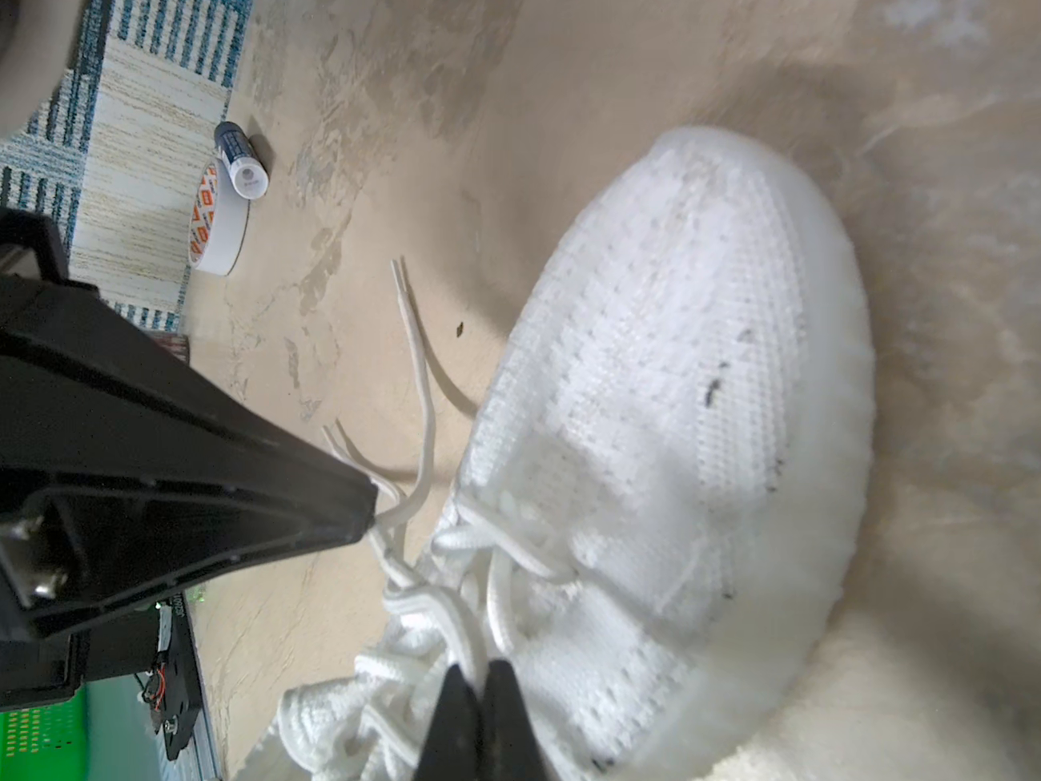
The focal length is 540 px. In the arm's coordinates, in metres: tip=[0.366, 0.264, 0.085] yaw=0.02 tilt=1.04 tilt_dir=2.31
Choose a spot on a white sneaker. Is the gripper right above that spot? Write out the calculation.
White sneaker: at (639, 551)
Spot straight below the gripper: (600, 666)
Error right in the image ~ 0.013 m
Error up in the image ~ 0.024 m
Image right, in the arm's axes = (cos(yaw), sin(yaw)) = (cos(0.02), sin(0.02)) = (1.000, 0.020)
Image up, in the arm's axes = (-sin(yaw), cos(yaw)) = (-0.020, 1.000)
Move = error right * image right + error up * image up = 0.013 * (1.000, 0.020) + 0.024 * (-0.020, 1.000) = (0.013, 0.024) m
Target = tip + move = (0.366, 0.264) + (0.013, 0.024) = (0.379, 0.288) m
Length of the move = sqrt(0.013**2 + 0.024**2) = 0.027 m
Lined up (within 0.02 m)? 0.027 >= 0.02, so no
